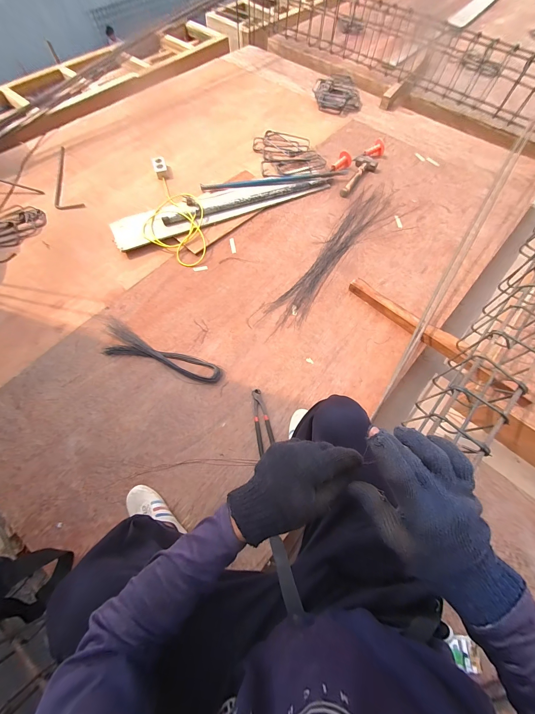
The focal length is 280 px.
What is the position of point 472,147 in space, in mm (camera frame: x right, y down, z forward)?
(1207, -1233, 1634)

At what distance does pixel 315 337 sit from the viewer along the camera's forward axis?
1.06 m

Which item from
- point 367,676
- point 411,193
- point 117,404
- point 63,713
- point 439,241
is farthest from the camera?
point 411,193

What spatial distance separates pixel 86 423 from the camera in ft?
3.07

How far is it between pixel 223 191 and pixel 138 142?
0.73 metres

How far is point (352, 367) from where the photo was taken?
1.02 metres

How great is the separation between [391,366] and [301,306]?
0.41 meters

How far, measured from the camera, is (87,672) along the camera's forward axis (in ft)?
0.84

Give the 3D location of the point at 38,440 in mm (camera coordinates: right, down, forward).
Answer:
(-742, 271, 899)

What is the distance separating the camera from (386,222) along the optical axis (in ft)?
4.41

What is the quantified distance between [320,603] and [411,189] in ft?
5.84

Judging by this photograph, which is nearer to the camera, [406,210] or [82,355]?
[82,355]

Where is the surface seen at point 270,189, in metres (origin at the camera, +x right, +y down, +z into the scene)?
(0.016, -0.819, 1.356)

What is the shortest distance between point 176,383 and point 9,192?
137.5 centimetres

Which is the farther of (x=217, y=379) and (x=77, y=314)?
(x=77, y=314)

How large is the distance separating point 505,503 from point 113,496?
1.17 m

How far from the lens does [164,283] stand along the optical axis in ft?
3.79

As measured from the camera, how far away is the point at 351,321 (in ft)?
3.59

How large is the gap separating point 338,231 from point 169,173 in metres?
0.97

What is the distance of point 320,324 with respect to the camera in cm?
108.5

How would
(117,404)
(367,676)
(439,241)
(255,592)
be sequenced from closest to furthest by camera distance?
(367,676), (255,592), (117,404), (439,241)

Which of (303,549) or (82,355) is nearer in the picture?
(303,549)

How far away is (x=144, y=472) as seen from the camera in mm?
864
